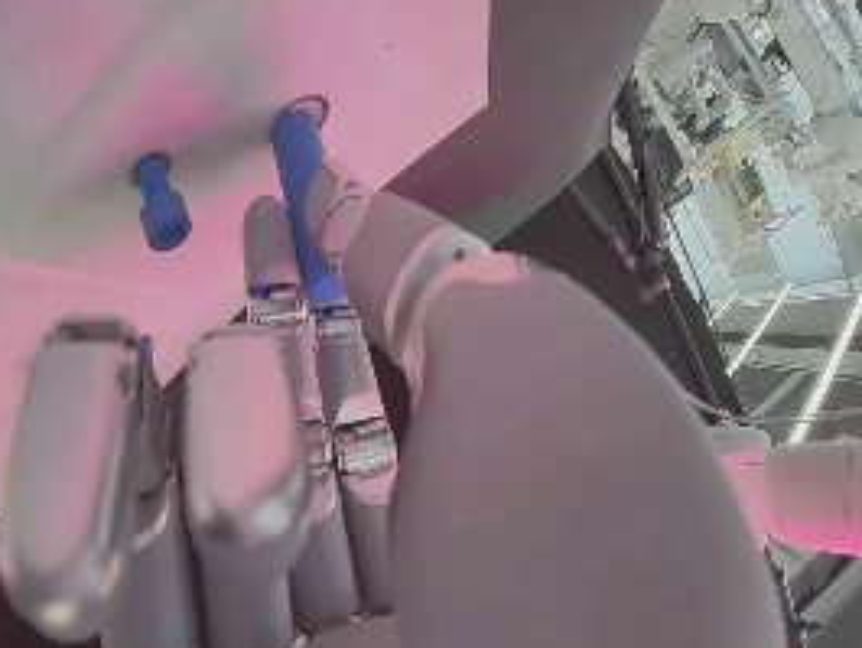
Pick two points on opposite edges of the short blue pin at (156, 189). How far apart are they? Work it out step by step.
True size: about 2.4 cm
Edges: (148, 154), (172, 249)
Size in the image = sqrt((172 - 148)^2 + (249 - 154)^2) = 98 px
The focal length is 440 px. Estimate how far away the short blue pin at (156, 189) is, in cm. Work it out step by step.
Depth = focal length * true size / size in the image = 440 * 2.4 / 98 = 10.8 cm
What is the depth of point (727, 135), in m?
2.552
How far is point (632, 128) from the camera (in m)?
0.565
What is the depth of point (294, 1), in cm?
10.1
